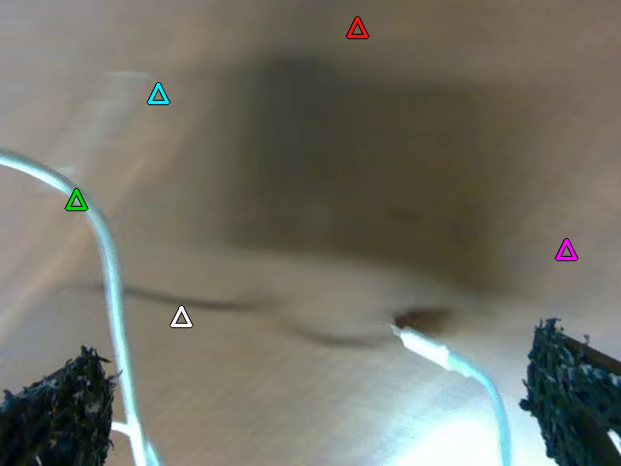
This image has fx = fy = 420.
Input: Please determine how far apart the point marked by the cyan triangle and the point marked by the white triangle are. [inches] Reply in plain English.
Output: 4 inches or so.
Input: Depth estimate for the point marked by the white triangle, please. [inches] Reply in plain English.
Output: Somewhere near 8 inches.
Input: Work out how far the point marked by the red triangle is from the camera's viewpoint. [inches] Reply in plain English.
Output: Roughly 7 inches from the viewpoint.
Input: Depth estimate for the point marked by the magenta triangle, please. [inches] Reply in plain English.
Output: 6 inches.
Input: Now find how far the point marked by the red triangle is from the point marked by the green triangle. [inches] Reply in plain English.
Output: I'd say 7 inches.
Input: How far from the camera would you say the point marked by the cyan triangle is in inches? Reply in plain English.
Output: 8 inches from the camera.
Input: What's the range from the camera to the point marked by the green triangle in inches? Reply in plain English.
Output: About 9 inches from the camera.
